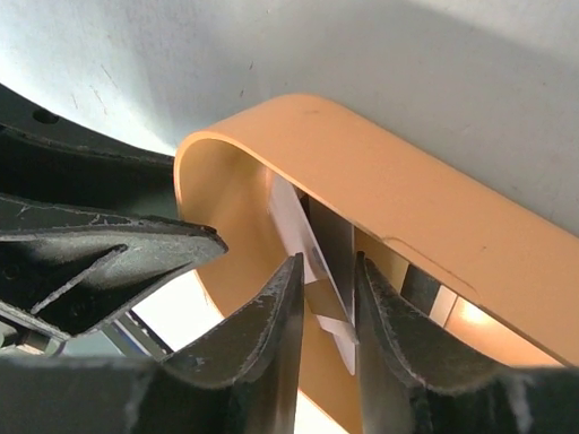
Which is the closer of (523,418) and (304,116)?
(523,418)

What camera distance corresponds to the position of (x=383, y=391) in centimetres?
6.8

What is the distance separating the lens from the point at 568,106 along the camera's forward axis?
0.353 ft

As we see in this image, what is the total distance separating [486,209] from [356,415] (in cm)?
10.2

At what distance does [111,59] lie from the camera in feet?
0.85

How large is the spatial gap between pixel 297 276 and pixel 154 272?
0.09 metres

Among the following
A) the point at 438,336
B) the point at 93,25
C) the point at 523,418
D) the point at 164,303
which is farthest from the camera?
the point at 164,303

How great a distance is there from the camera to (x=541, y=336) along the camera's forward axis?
92mm

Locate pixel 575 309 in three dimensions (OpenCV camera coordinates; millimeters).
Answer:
(60, 19, 98)

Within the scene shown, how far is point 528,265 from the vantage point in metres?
0.10

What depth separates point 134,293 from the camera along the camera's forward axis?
0.662ft

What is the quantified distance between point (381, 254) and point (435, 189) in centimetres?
5.1

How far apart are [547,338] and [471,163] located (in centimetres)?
5.8

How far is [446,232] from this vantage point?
111 mm

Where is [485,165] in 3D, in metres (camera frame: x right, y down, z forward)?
(0.055, -0.014, 0.131)

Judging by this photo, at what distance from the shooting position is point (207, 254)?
0.19 m

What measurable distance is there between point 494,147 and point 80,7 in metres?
0.22

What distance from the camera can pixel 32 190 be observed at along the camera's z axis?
0.21m

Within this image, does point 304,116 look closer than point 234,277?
Yes

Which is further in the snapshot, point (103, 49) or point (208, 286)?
point (103, 49)

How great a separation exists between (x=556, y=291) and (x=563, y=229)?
23 mm

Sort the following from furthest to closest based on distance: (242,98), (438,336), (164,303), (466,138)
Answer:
(164,303) > (242,98) > (466,138) > (438,336)

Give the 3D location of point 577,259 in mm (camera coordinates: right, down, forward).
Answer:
(67, 10, 108)
